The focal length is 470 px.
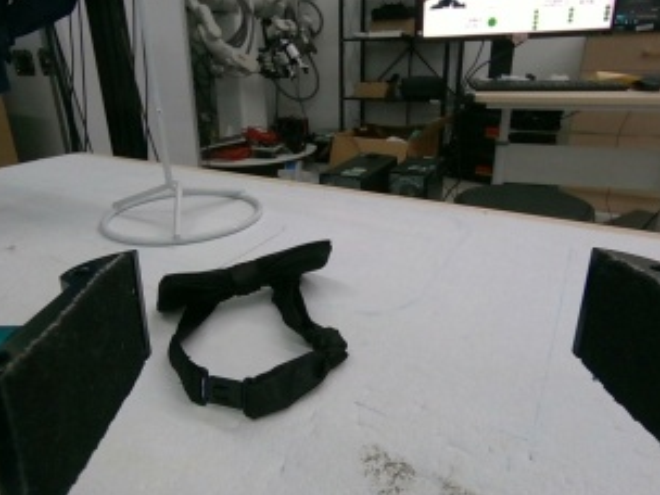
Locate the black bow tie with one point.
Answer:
(252,326)

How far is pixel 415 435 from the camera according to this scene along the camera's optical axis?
0.581 feet

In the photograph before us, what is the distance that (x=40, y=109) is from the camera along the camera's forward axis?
6.806ft

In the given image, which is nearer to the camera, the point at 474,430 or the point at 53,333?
the point at 53,333

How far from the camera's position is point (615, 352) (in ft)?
0.248

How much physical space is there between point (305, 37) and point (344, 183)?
1.895 metres

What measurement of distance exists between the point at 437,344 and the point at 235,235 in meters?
0.195

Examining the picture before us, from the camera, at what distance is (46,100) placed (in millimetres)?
2040

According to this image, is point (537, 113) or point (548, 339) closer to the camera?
point (548, 339)

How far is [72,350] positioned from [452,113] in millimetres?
3035

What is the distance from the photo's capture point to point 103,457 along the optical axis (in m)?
0.167

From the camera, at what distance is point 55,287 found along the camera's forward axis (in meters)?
0.291

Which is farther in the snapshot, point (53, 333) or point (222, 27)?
point (222, 27)

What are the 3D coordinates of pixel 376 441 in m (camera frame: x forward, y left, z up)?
(0.175, -0.017, -0.072)

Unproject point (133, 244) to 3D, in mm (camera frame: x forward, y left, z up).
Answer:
(354, 150, 3)

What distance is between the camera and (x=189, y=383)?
0.193m

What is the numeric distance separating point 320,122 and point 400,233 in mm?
3329

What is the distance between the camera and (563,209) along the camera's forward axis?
108.7cm
